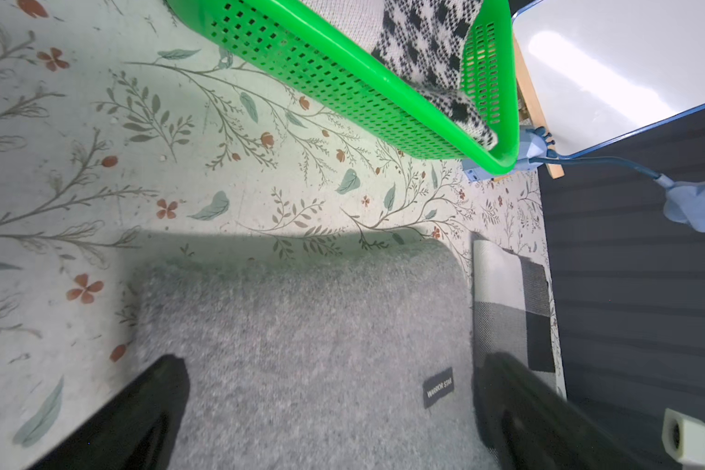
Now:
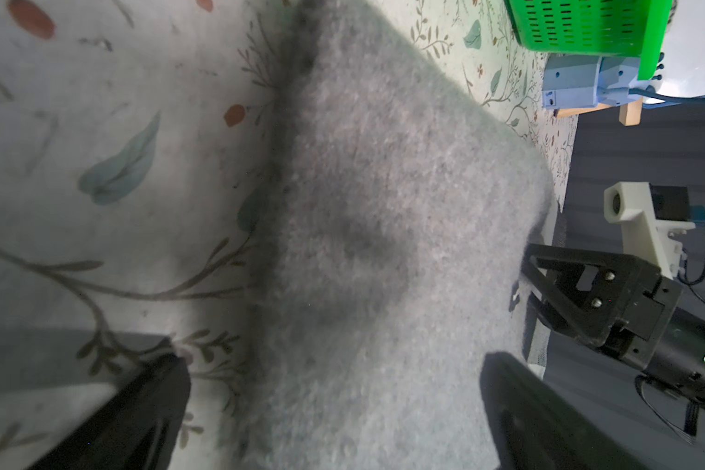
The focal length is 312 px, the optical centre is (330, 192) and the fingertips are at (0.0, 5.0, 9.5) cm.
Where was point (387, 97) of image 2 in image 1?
[198, 327]
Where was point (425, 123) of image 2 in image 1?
[237, 327]
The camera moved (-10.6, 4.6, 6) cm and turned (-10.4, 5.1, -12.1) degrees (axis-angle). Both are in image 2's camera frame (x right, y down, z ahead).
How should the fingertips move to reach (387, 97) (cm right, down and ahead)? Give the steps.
In image 1: (198, 327)
Lens distortion: small
With the camera's turn undone = (198, 327) rotated by (10.4, -5.1, 12.1) degrees = (152, 236)
Parallax in x = 152 - 387 = -235 px
Pixels from centre = 152 - 330 = -178 px
Depth = (focal length * move right - pixels from centre * move ahead) / parallax = (312 * (-10.6) - (-178) * 6) / (-235) = (-3307.2 - (-1068)) / (-235) = -2239.2 / (-235) = 9.5 cm
Right of the camera: about 1.7 cm
Down from the camera: about -2.7 cm
From the fingertips = (right, down, depth) - fingertips = (1.7, -2.7, 9.5) - (0.0, 5.0, 9.5) = (1.7, -7.7, 0.0) cm
Between the fingers? no
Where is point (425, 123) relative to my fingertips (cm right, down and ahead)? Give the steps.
In image 1: (237, 327)
Lens distortion: small
With the camera's turn undone = (237, 327) rotated by (10.4, -5.1, 12.1) degrees = (192, 243)
Parallax in x = 192 - 425 = -233 px
Pixels from centre = 192 - 330 = -138 px
Depth = (focal length * move right - pixels from centre * move ahead) / parallax = (312 * (-10.6) - (-138) * 6) / (-233) = (-3307.2 - (-828)) / (-233) = -2479.2 / (-233) = 10.6 cm
Right of the camera = (x - centre x) * depth / focal length = (425 - 330) * 10.6 / 312 = 3.2 cm
Down from the camera = (y - centre y) * depth / focal length = (123 - 192) * 10.6 / 312 = -2.3 cm
From the fingertips = (right, down, depth) - fingertips = (3.2, -2.3, 10.6) - (0.0, 5.0, 9.5) = (3.2, -7.3, 1.1) cm
Between the fingers? no
